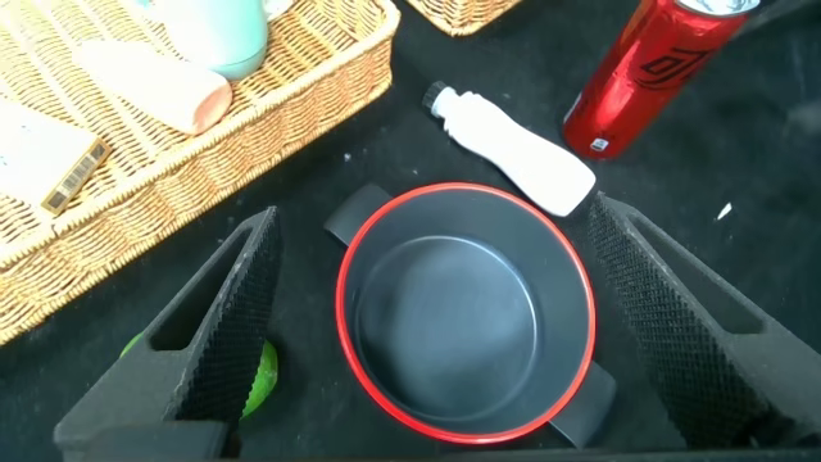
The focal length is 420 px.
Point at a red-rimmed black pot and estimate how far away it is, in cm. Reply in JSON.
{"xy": [466, 307], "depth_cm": 29.7}
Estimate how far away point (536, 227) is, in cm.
26.1
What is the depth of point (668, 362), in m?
0.090
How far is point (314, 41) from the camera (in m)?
0.379
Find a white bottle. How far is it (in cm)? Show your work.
Pixel: (545, 171)
Endpoints: (434, 85), (582, 200)
Size in pixels = √((582 - 434)² + (200 - 85)²) = 187 px
True size ≈ 14.8 cm
Depth = focal length · true size / size in pixels = 420 · 14.8 / 187 = 33.2 cm
